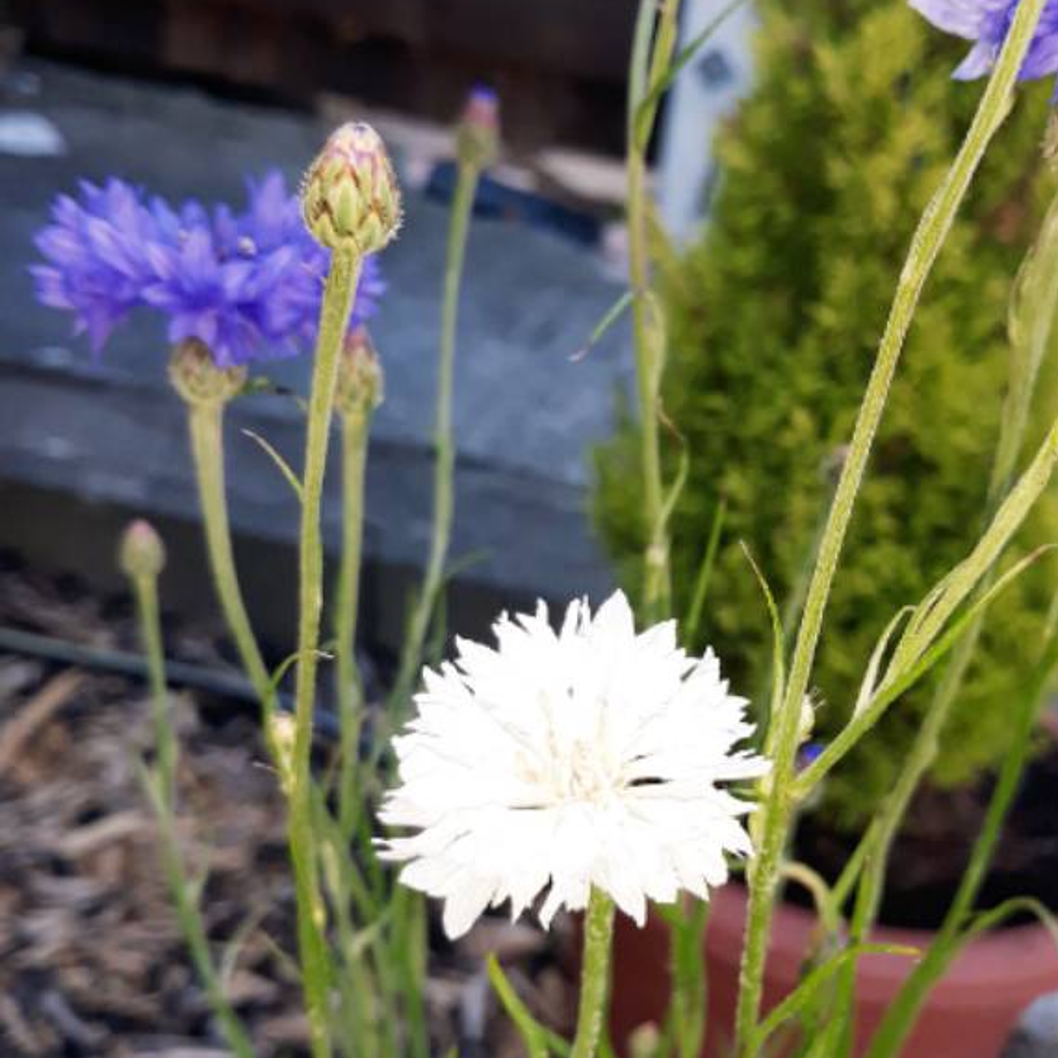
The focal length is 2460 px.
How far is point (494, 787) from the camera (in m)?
0.26
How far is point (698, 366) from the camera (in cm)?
45.7
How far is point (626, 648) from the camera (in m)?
0.27
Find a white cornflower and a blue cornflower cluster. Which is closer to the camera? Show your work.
White cornflower: at (570, 771), depth ≈ 26.6 cm
Blue cornflower cluster: at (192, 270), depth ≈ 34.0 cm
Depths: 26.6 < 34.0
Closer: white cornflower
